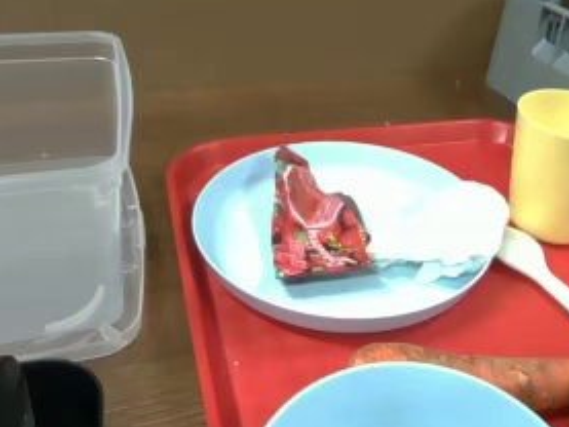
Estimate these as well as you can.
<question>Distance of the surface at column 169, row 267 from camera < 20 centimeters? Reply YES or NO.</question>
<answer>NO</answer>
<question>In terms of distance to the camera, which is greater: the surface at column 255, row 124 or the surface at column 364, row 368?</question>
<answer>surface at column 255, row 124</answer>
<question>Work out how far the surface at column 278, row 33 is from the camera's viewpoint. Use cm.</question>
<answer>60.2</answer>
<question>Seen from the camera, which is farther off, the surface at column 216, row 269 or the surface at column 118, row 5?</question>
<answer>surface at column 118, row 5</answer>
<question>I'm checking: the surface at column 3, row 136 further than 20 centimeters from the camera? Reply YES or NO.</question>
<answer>YES</answer>
